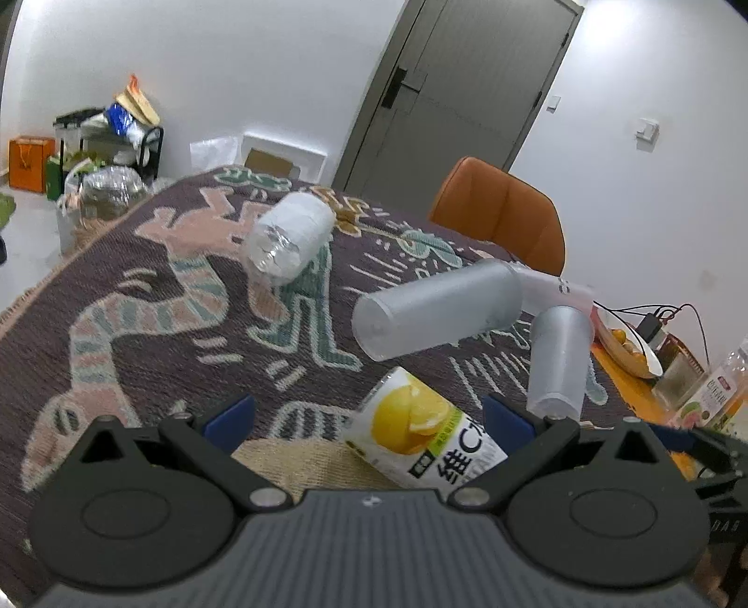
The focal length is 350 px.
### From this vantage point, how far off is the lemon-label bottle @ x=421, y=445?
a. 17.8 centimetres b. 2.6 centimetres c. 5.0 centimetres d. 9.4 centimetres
a

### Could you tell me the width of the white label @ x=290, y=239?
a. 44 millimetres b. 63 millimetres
b

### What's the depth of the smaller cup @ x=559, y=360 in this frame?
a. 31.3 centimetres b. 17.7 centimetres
a

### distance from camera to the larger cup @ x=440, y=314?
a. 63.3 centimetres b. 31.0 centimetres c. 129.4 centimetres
b

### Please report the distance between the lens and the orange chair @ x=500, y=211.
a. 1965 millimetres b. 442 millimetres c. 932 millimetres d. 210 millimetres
c

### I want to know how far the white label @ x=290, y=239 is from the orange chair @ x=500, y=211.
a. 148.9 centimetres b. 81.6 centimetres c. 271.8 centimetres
b

